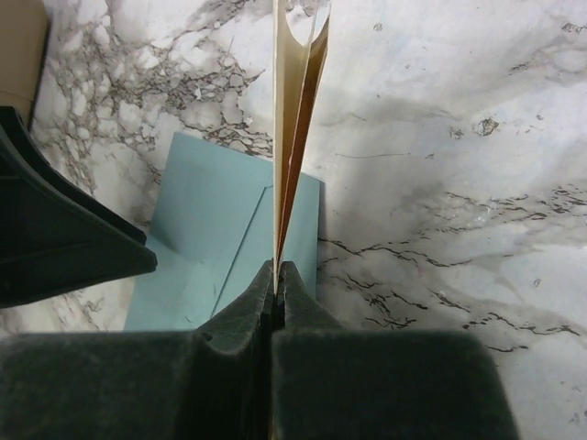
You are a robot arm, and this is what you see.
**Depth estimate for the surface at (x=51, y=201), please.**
18.3 centimeters.

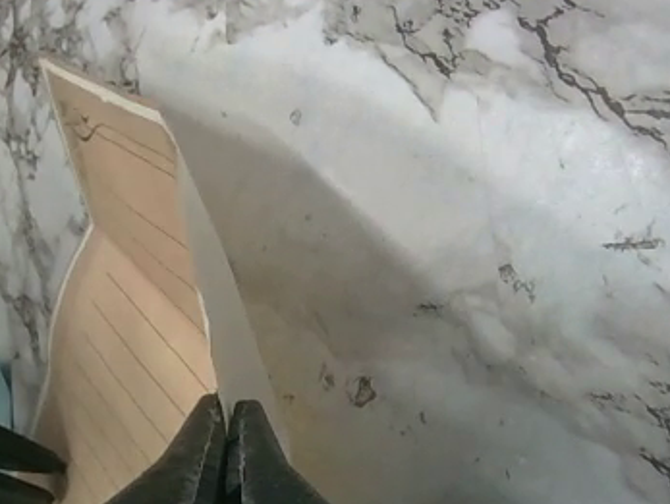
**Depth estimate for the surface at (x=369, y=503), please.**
16.2 centimeters.

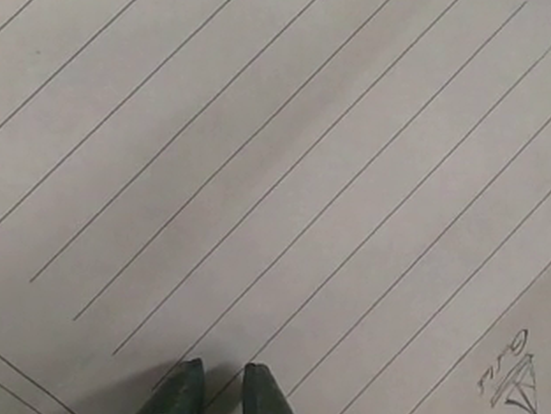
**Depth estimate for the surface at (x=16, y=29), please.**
13.5 centimeters.

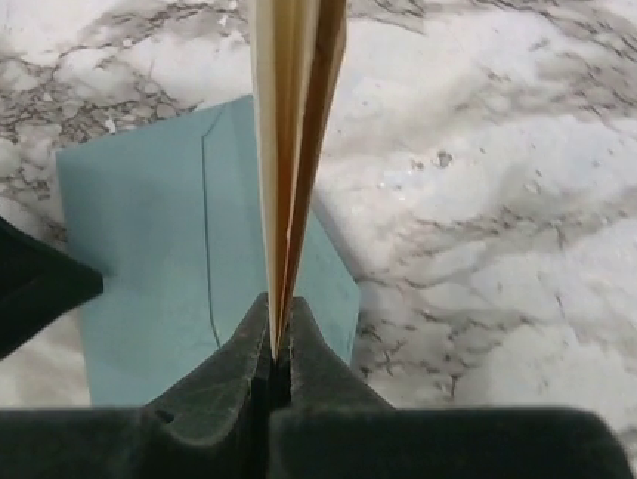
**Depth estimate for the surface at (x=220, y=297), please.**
30.2 centimeters.

